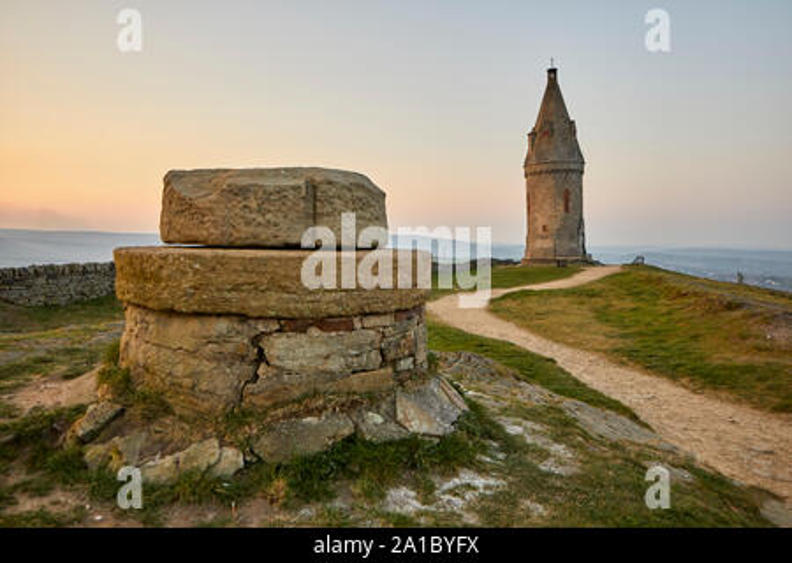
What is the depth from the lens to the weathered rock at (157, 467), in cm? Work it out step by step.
Opposite edges: (141, 469), (178, 469)
Actual size parallel to the image plane: about 29.2 cm
Apparent size = 178 - 141 = 37 px
Focal length: about 470 px
Depth = focal length * actual size / apparent size = 470 * 29.2 / 37 = 370.9 cm
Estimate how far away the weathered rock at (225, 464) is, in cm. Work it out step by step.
Opposite edges: (211, 467), (243, 467)
Actual size parallel to the image plane: about 25.3 cm
Apparent size = 243 - 211 = 32 px
Depth = focal length * actual size / apparent size = 470 * 25.3 / 32 = 371.6 cm
